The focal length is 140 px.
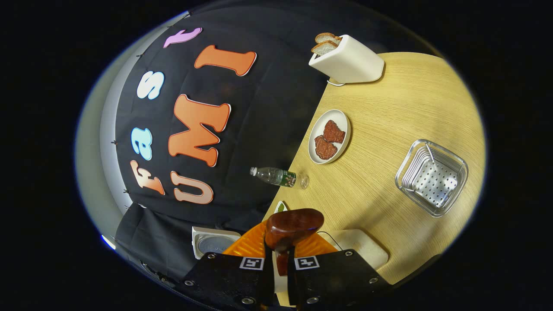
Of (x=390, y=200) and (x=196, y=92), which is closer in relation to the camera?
(x=390, y=200)

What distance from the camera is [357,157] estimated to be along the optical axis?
0.32 m

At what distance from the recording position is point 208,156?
2.291 ft

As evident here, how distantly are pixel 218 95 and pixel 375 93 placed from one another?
2.087 ft

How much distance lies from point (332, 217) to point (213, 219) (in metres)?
1.07

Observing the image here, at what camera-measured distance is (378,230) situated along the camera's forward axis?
7.24 inches

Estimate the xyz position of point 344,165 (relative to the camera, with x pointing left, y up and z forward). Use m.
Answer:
(-0.187, -0.021, 0.358)

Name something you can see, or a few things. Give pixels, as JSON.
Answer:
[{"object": "perforated metal tray", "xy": [432, 177]}]

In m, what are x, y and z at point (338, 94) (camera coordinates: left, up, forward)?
(-0.236, 0.280, 0.449)

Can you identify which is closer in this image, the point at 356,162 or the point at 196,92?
the point at 356,162

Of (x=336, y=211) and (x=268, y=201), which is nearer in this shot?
(x=336, y=211)

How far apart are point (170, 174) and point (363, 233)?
1034 millimetres

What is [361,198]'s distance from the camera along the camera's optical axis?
0.865ft

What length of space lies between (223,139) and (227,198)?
19.09 inches

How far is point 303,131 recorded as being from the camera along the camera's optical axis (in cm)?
71.2

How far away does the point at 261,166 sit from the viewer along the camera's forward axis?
78.5 cm

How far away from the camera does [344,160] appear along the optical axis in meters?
0.36

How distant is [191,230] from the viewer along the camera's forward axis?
0.94m
